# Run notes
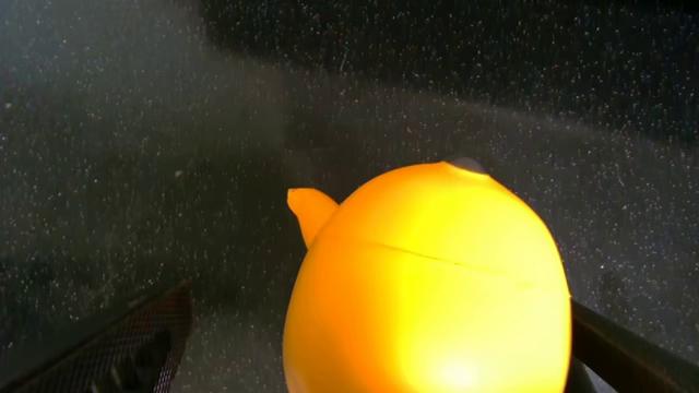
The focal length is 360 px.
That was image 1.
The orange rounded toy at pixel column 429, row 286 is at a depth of 6.6 centimeters.
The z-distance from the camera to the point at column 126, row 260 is 20.3 centimeters.
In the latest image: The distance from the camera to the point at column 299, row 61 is 22.1 centimeters.
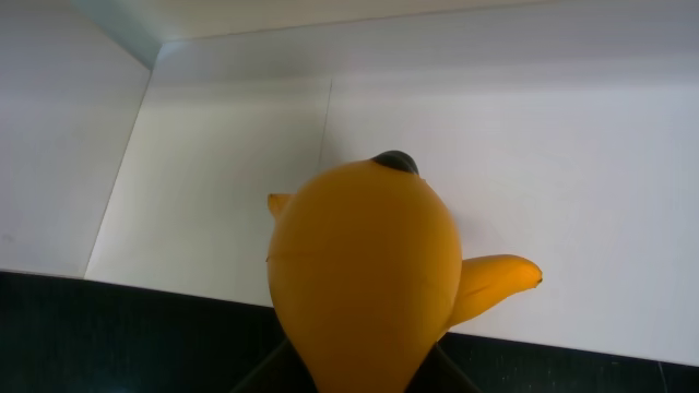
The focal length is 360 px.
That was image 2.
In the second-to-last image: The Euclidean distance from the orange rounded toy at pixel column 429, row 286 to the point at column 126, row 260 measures 19.7 centimeters.
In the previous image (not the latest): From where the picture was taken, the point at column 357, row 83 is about 21.5 centimeters away.
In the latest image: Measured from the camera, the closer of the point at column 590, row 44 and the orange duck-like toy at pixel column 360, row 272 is the orange duck-like toy at pixel column 360, row 272.
